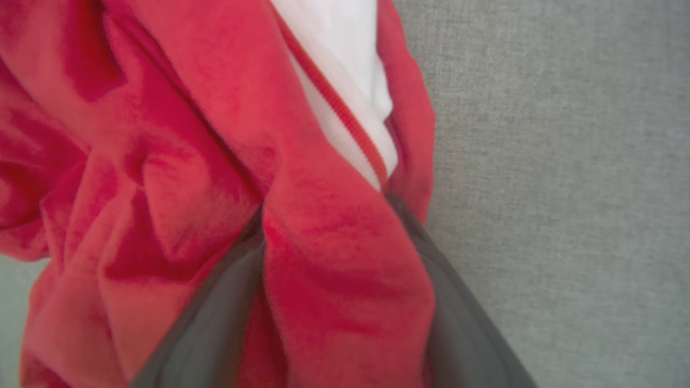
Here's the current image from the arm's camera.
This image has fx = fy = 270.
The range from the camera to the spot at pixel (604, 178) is 4in.
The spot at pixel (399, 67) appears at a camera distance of 4in.
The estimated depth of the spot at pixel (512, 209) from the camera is 4in.
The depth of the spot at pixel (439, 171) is 4in.
